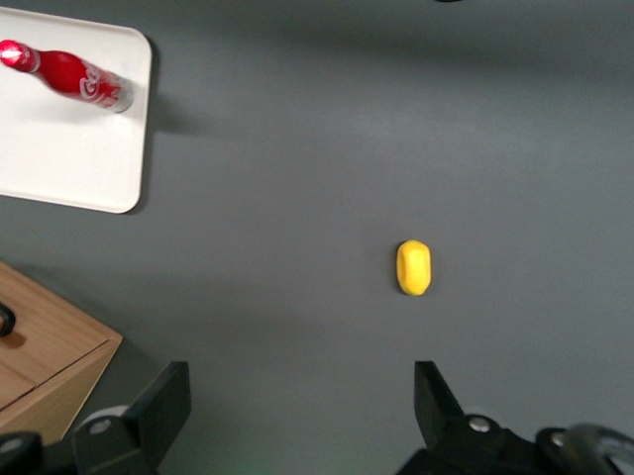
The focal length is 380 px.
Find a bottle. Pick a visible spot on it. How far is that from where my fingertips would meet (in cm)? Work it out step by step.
Where the fingertips would meet: pixel (297, 368), depth ≈ 15.5 cm
Bottle: pixel (71, 76), depth ≈ 43.6 cm
Ahead = object depth − fingertip depth = 43.6 − 15.5 = 28.1 cm
Right of the fingertips ≈ -27.8 cm
Down from the fingertips ≈ -24.0 cm
Total distance = √(ahead² + right² + down²) = √(28.1² + (-27.8)² + (-24.0)²) = 46.2 cm
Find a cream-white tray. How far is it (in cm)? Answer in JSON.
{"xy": [71, 152], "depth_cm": 56.9}
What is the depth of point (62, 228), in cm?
58.7
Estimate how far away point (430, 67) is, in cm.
54.0
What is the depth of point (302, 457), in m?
0.638
